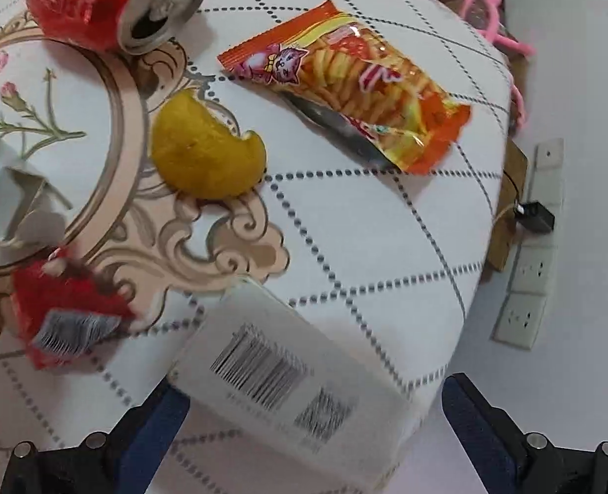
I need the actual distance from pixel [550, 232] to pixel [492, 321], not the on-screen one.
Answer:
about 19.4 centimetres
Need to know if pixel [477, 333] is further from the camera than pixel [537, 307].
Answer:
yes
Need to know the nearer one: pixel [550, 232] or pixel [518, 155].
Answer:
pixel [550, 232]
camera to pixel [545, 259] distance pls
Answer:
about 40.0 centimetres
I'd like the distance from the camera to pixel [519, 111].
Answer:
about 50.6 centimetres
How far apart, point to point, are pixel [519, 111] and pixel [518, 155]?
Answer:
about 12.0 centimetres
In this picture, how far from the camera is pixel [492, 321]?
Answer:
about 45.7 centimetres
